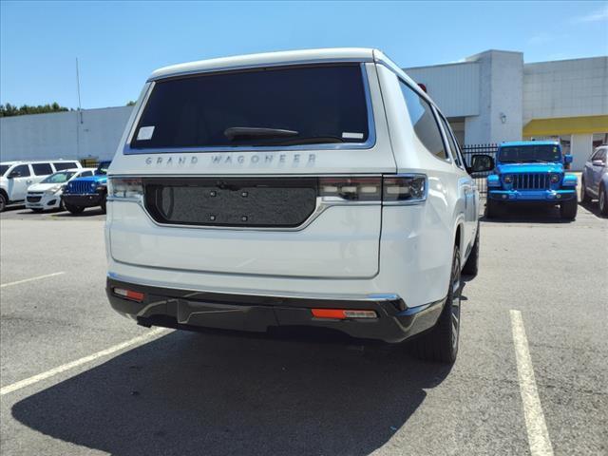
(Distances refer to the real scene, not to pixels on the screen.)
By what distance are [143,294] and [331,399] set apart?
1320mm

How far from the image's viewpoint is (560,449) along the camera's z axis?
2557mm

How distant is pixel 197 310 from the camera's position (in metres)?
2.81

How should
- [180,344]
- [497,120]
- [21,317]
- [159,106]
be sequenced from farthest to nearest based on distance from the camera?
[497,120] > [21,317] > [180,344] > [159,106]

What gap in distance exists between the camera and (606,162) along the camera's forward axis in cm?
1288

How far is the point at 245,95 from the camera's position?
2.91 m

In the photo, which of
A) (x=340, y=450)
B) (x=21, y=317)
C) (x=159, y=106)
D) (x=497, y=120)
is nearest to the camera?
(x=340, y=450)

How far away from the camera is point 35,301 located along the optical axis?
5.82m

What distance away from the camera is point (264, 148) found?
105 inches

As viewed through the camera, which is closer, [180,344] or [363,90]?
[363,90]

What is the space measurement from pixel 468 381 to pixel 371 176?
1725 mm

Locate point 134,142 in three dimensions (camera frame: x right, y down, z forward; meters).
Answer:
(-1.05, -0.53, 3.12)

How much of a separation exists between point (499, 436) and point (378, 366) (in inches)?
43.6

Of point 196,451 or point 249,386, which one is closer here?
point 196,451

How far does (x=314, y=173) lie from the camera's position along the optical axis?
2.54m

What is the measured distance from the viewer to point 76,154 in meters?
47.2

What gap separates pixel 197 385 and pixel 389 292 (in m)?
1.62

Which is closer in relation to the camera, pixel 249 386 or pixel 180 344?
pixel 249 386

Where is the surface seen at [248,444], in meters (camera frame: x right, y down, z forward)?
(-0.29, 1.14, 2.67)

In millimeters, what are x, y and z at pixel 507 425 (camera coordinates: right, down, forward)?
(1135, 1098, 2809)

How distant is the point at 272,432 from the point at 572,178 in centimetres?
1147

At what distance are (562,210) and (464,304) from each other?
27.3 feet

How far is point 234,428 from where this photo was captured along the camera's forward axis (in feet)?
9.28
